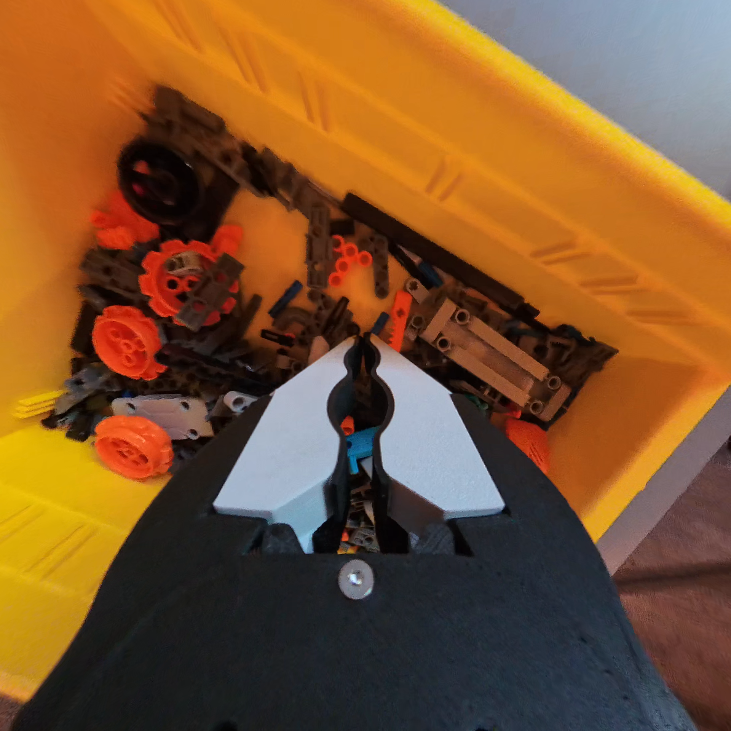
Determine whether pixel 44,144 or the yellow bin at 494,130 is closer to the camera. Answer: The yellow bin at 494,130.
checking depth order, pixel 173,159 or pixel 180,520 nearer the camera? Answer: Pixel 180,520.
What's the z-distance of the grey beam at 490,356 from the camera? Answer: Roughly 0.163 meters.
